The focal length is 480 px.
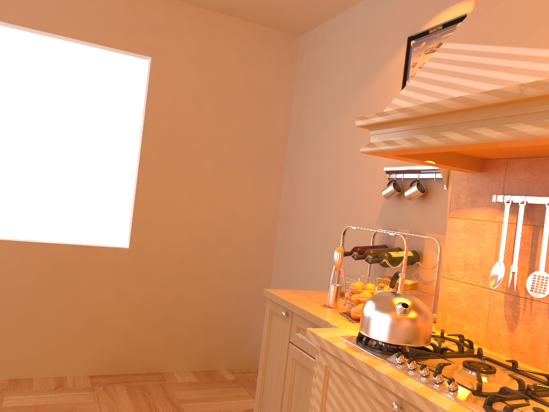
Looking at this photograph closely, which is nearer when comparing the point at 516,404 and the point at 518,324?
the point at 516,404

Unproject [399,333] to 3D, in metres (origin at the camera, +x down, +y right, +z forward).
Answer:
(0.41, 0.40, 1.52)

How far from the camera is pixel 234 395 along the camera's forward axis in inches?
128

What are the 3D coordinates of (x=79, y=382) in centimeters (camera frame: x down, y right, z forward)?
(117, -130, 316)

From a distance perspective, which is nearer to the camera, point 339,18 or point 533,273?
point 533,273

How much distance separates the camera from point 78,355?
10.7ft

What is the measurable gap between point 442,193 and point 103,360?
8.29ft

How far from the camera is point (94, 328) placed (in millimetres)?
3290

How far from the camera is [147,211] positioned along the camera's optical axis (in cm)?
340

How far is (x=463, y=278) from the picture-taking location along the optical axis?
75.6 inches

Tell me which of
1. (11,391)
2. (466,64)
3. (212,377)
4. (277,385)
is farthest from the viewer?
(212,377)

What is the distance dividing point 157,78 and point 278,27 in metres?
1.04

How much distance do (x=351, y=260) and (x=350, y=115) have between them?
0.93 metres

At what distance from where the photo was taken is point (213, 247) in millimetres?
3625

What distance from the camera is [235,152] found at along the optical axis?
3.66 meters

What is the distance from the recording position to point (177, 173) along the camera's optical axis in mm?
3479

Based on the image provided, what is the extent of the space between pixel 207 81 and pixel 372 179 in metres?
1.53

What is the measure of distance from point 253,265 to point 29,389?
5.64 ft

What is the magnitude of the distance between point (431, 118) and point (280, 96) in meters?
2.47

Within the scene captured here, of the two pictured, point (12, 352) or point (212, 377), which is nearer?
point (12, 352)

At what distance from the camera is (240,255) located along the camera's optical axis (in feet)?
12.2

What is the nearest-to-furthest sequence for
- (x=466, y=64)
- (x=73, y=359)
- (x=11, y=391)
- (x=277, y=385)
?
(x=466, y=64)
(x=277, y=385)
(x=11, y=391)
(x=73, y=359)

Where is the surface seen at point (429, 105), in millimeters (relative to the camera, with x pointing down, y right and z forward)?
(-297, 459, 1406)
